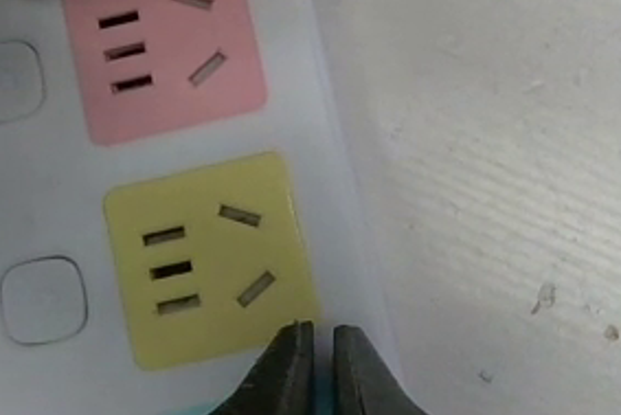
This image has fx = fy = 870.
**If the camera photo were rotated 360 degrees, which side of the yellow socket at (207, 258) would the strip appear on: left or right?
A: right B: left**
B

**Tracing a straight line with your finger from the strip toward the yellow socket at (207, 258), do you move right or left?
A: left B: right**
B

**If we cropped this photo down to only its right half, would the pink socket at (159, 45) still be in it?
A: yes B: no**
B

